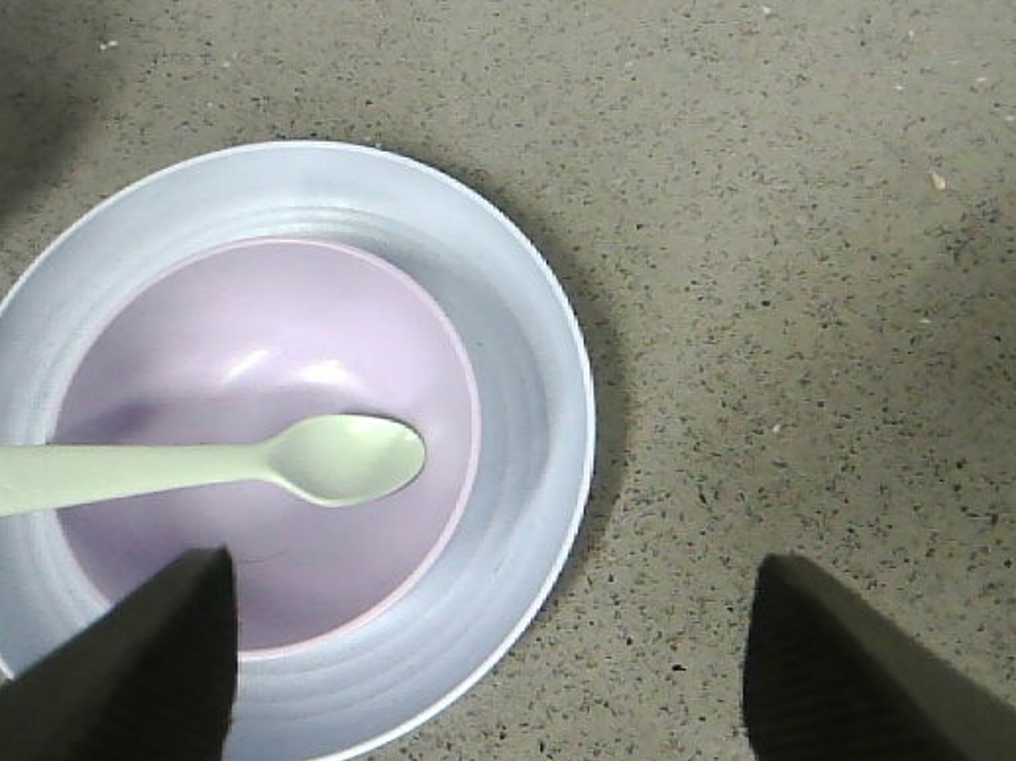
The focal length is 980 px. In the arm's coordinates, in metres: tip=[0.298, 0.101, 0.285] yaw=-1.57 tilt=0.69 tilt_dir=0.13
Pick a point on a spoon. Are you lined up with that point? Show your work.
Spoon: at (331, 459)
Spot straight below the gripper: (553, 665)
Error right in the picture ≈ -0.075 m
Error up in the picture ≈ 0.066 m
Picture right, in the arm's axes = (cos(yaw), sin(yaw)) = (cos(-1.57), sin(-1.57)) = (0.001, -1.000)
Picture up, in the arm's axes = (-sin(yaw), cos(yaw)) = (1.000, 0.001)
Move = error right × picture right + error up × picture up = -0.075 × (0.001, -1.000) + 0.066 × (1.000, 0.001) = (0.066, 0.075) m
Goal = tip + move = (0.298, 0.101) + (0.066, 0.075) = (0.364, 0.176) m
Distance to move = √(0.066² + 0.075²) = 0.100 m
Lined up (within 0.02 m)? 0.100 ≥ 0.02, so no
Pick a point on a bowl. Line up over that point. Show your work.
Bowl: at (335, 687)
Spot straight below the gripper: (553, 665)
Error right in the picture ≈ -0.070 m
Error up in the picture ≈ -0.008 m
Picture right, in the arm's axes = (cos(yaw), sin(yaw)) = (cos(-1.57), sin(-1.57)) = (0.001, -1.000)
Picture up, in the arm's axes = (-sin(yaw), cos(yaw)) = (1.000, 0.001)
Move = error right × picture right + error up × picture up = -0.070 × (0.001, -1.000) + (-0.008) × (1.000, 0.001) = (-0.008, 0.070) m
Goal = tip + move = (0.298, 0.101) + (-0.008, 0.070) = (0.290, 0.171) m
Distance to move = √((-0.008)² + 0.070²) = 0.070 m
Lined up before moving (within 0.02 m)? 0.070 ≥ 0.02, so no
